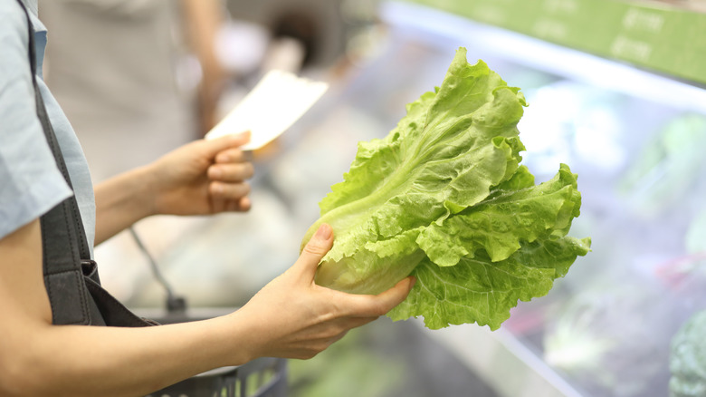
Out of the white paper at (x=270, y=108) and the point at (x=552, y=72), closest to the camera is the white paper at (x=270, y=108).
Out of the point at (x=183, y=170) and the point at (x=411, y=180), closest to the camera is the point at (x=411, y=180).
From the lens, the point at (x=376, y=279) is about 72.6 centimetres away.
